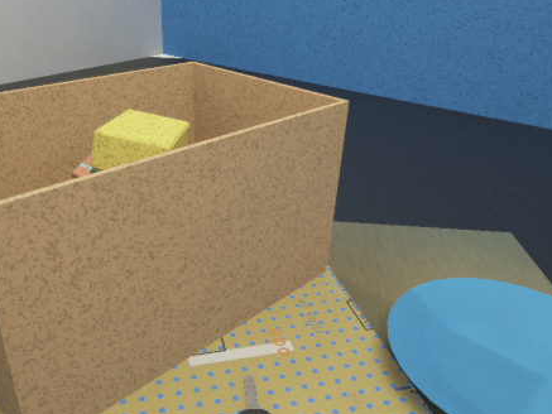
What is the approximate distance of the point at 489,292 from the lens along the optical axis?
462 mm

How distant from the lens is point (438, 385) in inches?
14.52

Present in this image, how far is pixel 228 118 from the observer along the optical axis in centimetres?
52.3

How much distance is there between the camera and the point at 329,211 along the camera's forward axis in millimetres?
464

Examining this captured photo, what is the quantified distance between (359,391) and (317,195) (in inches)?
6.42

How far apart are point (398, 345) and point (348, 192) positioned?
190.5 centimetres

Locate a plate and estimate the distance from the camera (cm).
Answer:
(522, 369), 39.9 cm

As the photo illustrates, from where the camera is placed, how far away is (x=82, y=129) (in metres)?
0.46

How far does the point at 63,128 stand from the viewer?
0.45 m

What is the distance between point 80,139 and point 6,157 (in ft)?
0.23

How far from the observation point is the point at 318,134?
1.340 ft

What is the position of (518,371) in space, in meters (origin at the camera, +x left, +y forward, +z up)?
(-0.183, 0.396, -0.125)

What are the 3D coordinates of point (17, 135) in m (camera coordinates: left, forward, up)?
(0.222, 0.415, 0.061)

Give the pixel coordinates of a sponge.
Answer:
(135,139)

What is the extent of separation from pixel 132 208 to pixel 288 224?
0.16 metres

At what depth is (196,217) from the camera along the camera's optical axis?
1.095ft
